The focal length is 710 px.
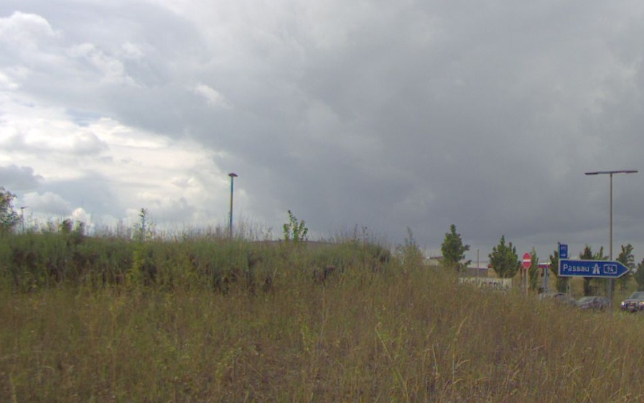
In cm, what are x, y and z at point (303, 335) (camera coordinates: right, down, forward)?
(-17, 130, 718)

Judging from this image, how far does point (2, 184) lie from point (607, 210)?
1087 inches

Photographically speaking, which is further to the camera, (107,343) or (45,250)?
(45,250)

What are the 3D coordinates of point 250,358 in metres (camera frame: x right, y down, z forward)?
(-0.64, 1.38, 6.56)

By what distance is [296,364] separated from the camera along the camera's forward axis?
6184 millimetres

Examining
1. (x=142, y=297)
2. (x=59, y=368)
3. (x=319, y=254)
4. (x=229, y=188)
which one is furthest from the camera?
(x=229, y=188)

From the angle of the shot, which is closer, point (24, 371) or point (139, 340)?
point (24, 371)

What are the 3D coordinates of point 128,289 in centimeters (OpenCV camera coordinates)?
(-220, 100, 867)

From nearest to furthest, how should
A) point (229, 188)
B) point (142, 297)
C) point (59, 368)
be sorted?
point (59, 368) < point (142, 297) < point (229, 188)

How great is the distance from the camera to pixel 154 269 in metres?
9.04

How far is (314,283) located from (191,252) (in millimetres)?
1718

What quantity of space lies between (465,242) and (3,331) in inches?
2168

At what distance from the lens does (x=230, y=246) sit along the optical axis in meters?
10.5

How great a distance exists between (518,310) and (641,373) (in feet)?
8.96

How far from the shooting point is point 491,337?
8296 millimetres

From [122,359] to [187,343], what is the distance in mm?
844

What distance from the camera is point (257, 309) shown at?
8.58 meters

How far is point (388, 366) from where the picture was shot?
21.5ft

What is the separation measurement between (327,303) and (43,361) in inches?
148

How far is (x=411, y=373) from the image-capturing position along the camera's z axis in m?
6.83

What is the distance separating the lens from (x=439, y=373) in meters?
6.51

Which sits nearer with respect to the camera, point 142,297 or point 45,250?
point 142,297

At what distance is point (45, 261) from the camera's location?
9568mm
